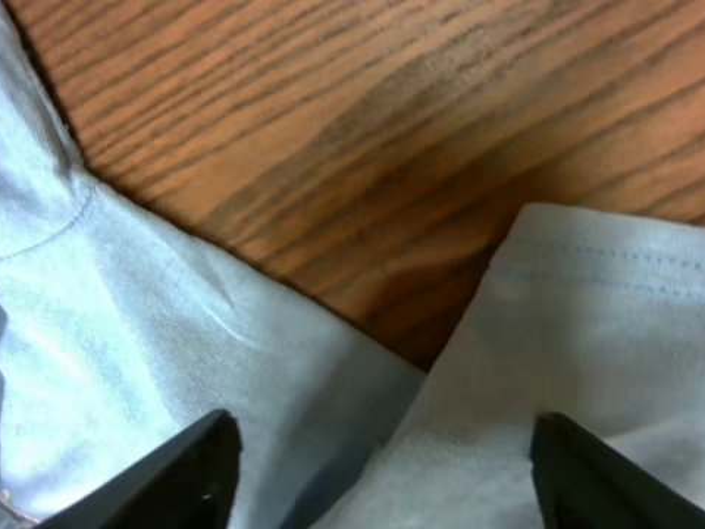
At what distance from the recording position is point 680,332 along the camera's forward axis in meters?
0.103

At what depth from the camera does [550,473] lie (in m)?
0.084

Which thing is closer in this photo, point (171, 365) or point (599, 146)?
point (599, 146)

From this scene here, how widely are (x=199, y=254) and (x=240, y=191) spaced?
0.068ft

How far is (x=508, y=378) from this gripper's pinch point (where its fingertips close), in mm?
35

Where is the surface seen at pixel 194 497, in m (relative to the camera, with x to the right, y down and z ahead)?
(-0.025, 0.037, 0.077)

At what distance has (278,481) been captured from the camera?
0.146m

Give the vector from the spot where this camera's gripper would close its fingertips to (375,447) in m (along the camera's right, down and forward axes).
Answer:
(0.000, 0.018, 0.042)

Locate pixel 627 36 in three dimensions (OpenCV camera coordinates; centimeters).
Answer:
(6.2, -5.1, 10.2)

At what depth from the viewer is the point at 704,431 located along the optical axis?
102 millimetres

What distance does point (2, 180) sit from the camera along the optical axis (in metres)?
0.135

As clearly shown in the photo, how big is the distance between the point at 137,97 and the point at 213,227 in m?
0.038

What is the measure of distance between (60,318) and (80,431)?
0.127 ft

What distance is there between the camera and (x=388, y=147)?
0.387 ft

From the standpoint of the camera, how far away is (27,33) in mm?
128

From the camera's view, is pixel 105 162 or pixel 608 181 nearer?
pixel 608 181

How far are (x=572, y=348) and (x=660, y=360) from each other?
1.9 cm

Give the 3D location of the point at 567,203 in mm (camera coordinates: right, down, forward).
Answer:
(53, -15, 113)

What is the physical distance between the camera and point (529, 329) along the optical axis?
0.112 meters

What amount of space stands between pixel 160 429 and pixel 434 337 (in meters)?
0.089

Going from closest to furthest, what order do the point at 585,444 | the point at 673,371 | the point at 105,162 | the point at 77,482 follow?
the point at 585,444, the point at 673,371, the point at 105,162, the point at 77,482

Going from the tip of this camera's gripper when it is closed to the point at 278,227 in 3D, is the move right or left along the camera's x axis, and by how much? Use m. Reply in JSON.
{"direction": "left", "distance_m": 0.026}

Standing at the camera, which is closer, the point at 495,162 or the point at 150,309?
the point at 495,162

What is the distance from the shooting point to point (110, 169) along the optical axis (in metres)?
0.133

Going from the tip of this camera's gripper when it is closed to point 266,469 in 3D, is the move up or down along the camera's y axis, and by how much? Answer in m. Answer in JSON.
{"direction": "down", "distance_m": 0.027}

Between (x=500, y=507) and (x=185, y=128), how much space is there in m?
0.121

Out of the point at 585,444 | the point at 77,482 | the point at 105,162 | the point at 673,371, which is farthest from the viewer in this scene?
the point at 77,482
